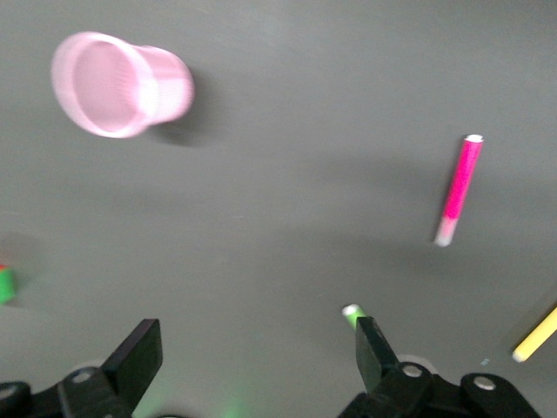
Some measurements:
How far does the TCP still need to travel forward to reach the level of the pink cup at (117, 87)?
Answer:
23.3cm.
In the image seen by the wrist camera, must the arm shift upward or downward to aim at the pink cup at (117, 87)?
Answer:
Up.
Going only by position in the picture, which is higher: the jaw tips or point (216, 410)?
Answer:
The jaw tips.
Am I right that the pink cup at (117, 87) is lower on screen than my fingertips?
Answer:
No.
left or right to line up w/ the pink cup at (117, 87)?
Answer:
Left.
